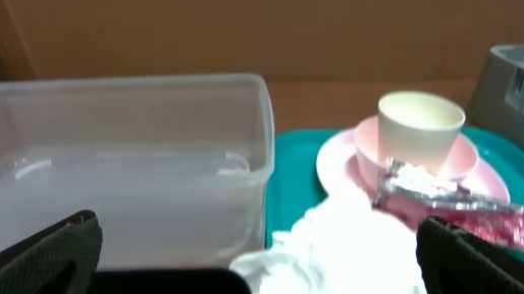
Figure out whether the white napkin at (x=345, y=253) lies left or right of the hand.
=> Right.
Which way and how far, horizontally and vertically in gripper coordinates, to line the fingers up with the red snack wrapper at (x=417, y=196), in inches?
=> Right: 5.2 in and down: 4.4 in.
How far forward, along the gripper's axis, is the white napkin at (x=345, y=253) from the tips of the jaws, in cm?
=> 10.1 cm.
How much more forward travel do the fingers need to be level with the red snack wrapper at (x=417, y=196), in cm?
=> 14.5 cm.
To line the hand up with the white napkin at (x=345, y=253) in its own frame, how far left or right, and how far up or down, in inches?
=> Right: 2.4 in and down: 5.0 in.
